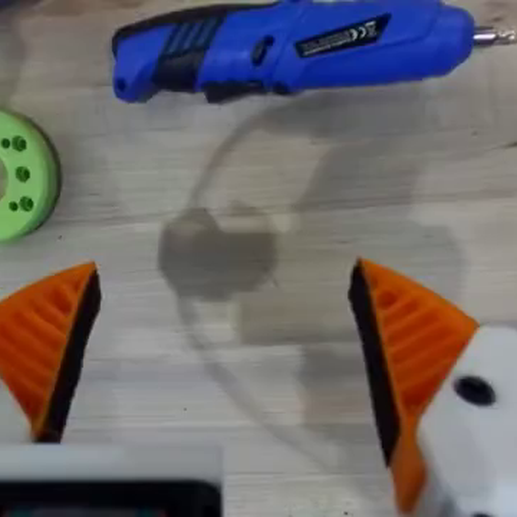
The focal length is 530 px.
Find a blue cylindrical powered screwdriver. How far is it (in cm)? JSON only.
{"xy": [230, 50], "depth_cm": 29.5}
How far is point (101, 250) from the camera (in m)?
0.360
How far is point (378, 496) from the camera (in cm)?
36.4
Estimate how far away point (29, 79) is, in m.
0.348
